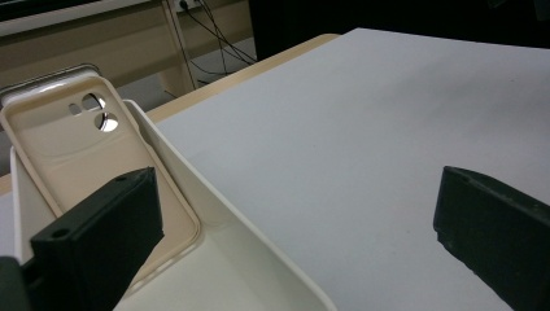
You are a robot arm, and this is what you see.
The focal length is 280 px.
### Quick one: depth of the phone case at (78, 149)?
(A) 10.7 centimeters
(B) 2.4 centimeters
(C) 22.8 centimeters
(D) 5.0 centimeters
C

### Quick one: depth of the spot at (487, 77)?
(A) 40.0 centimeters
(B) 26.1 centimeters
A

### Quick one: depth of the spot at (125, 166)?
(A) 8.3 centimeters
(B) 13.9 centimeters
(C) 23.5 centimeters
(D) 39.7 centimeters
C

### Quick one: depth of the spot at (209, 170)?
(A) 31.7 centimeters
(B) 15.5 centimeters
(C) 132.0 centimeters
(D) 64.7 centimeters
A

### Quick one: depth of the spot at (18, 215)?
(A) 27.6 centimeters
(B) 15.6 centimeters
B

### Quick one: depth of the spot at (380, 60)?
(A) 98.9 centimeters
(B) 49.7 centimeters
B

